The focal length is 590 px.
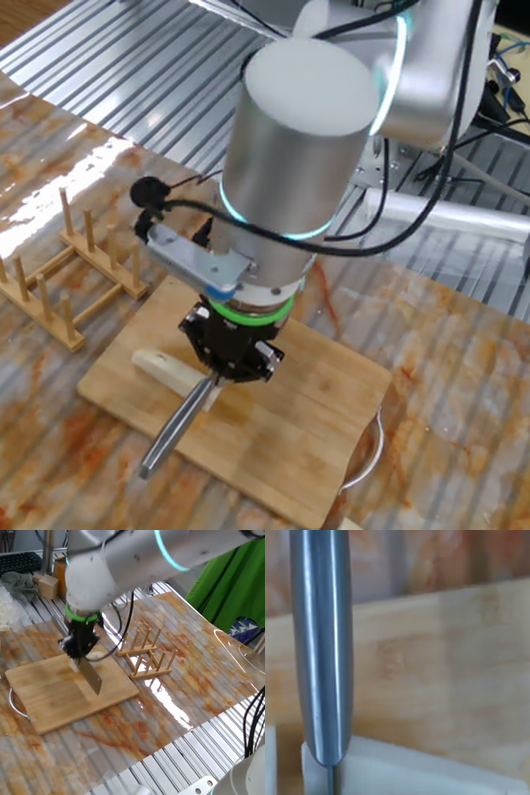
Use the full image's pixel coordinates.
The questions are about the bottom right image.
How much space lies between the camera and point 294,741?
0.29 m

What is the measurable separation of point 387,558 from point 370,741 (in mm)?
99

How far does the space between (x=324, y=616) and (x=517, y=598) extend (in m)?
0.16

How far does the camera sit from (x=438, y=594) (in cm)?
29.3

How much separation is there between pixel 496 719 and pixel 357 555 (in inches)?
4.26

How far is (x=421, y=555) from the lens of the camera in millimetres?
306

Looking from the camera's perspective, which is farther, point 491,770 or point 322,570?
point 491,770

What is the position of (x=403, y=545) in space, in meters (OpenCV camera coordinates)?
(0.003, -0.060, 0.305)

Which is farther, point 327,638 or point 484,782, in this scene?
point 484,782

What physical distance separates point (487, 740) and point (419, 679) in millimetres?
46

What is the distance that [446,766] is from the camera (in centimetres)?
26.3

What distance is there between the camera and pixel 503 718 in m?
0.30

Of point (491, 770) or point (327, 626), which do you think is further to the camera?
point (491, 770)

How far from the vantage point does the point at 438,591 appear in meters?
0.31

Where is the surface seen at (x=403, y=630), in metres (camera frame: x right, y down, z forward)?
(0.003, -0.016, 0.292)

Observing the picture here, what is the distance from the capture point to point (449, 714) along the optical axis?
297 mm

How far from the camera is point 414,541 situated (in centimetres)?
30.5
